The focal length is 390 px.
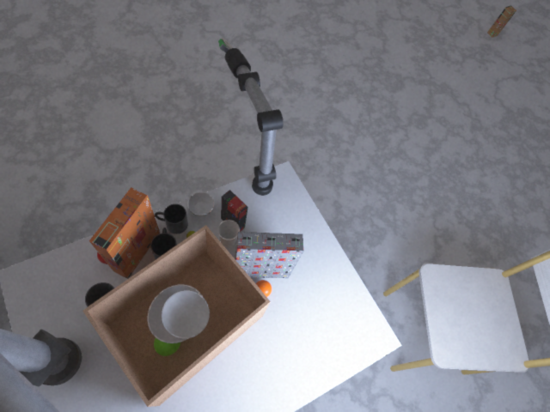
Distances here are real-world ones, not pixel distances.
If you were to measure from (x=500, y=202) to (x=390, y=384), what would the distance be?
1.396 meters

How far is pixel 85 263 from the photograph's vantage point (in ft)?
4.239

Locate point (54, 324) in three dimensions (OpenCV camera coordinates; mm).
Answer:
(-681, 365, 1197)

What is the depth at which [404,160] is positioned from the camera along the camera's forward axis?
2.560 meters

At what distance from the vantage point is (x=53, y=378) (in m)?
1.101

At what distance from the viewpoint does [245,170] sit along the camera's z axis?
236.7cm

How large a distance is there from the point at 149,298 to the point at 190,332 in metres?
0.240

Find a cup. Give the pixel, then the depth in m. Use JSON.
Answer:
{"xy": [228, 233], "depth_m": 1.390}

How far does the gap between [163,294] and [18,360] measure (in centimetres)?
41.4

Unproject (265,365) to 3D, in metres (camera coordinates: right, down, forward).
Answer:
(-0.028, 0.503, 1.223)

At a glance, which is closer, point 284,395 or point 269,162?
point 284,395

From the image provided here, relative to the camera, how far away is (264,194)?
4.867 ft

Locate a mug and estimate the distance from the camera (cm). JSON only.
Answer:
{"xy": [174, 216], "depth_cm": 140.4}

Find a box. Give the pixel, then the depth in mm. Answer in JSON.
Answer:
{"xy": [126, 233], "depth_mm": 1111}

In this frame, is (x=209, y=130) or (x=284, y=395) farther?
(x=209, y=130)

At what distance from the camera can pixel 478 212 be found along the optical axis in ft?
8.046

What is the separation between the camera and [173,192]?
2.236m

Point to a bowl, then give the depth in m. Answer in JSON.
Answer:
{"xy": [185, 314], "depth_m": 1.131}

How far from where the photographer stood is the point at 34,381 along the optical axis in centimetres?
98.5

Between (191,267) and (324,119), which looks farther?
(324,119)

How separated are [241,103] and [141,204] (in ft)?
5.391
